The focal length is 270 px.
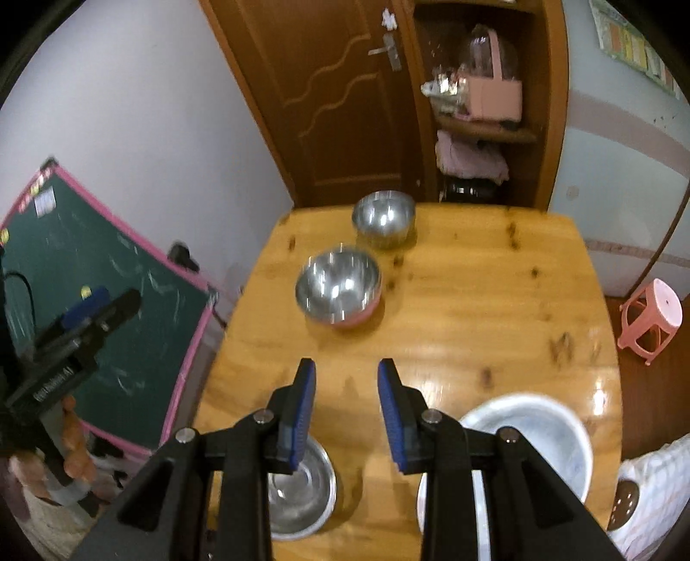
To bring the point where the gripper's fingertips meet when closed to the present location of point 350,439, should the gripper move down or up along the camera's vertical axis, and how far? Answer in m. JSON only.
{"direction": "down", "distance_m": 0.142}

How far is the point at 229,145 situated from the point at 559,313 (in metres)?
1.386

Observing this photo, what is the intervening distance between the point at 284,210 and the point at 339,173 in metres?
0.423

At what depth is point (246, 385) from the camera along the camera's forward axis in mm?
378

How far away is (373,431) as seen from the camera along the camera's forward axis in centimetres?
29.8

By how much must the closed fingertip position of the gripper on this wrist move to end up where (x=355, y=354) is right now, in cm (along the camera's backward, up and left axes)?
(-23.4, -4.3, -1.3)

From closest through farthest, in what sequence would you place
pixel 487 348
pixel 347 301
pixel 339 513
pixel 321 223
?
pixel 339 513 < pixel 487 348 < pixel 347 301 < pixel 321 223

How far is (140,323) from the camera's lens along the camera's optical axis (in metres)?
0.511

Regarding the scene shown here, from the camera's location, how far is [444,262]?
1.345 feet

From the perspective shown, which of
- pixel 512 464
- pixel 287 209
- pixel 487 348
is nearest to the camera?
pixel 512 464

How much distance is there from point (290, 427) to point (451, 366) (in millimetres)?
290

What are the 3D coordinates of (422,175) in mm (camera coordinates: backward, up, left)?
(-1339, 685, -433)

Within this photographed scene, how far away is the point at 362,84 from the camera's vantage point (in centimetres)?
95.3

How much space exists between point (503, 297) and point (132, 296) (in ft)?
1.441

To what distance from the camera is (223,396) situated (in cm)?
37.7

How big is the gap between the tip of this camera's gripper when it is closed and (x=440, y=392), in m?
0.226

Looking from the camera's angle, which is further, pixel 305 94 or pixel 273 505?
pixel 305 94

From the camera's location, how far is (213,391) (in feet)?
1.267

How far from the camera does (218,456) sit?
0.066 m

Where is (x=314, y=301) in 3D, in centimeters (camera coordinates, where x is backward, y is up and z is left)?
(-37.4, -0.7, 4.5)

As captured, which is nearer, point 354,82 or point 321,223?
point 321,223

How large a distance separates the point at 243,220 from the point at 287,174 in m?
0.488

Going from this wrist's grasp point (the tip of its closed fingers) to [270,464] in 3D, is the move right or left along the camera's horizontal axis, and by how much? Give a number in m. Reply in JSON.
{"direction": "left", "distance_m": 0.024}

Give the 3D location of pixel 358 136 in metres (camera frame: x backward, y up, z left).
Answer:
(-1.209, 0.849, -0.067)

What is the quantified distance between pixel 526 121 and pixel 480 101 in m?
0.158

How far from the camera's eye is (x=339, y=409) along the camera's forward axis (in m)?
0.324

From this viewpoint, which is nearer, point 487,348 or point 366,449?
point 366,449
